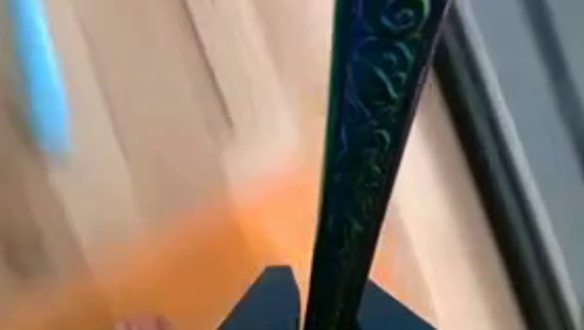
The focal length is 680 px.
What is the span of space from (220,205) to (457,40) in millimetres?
167

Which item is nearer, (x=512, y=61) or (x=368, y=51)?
(x=368, y=51)

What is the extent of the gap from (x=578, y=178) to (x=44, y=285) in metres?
1.635

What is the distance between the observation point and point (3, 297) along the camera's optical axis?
0.886 feet

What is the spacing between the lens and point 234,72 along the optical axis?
338 mm

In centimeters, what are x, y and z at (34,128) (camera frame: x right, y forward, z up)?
(-11.1, 28.9, 1.6)

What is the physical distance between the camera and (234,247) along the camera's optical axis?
31.9cm

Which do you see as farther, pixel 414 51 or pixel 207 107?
pixel 207 107

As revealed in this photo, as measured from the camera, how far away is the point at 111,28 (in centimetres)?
31.4

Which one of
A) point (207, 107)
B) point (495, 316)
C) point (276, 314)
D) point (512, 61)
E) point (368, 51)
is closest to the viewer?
point (368, 51)

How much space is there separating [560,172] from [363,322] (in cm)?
171.7

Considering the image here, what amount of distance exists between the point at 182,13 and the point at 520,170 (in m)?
0.203

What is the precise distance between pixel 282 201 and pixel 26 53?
136 millimetres

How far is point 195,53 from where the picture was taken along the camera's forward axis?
330 mm

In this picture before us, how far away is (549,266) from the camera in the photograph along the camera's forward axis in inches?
14.89

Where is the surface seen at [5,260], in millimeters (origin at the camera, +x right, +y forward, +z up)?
(-118, 273, -39)

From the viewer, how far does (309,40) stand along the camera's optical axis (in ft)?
1.183

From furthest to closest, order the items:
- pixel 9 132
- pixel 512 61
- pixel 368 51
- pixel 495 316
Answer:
pixel 512 61, pixel 495 316, pixel 9 132, pixel 368 51

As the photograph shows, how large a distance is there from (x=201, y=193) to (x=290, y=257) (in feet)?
0.178

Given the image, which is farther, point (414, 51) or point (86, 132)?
point (86, 132)

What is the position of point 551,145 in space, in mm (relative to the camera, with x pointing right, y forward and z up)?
(628, 1682, 47)

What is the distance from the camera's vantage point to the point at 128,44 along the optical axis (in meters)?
0.316

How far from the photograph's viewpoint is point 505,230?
38.0 cm
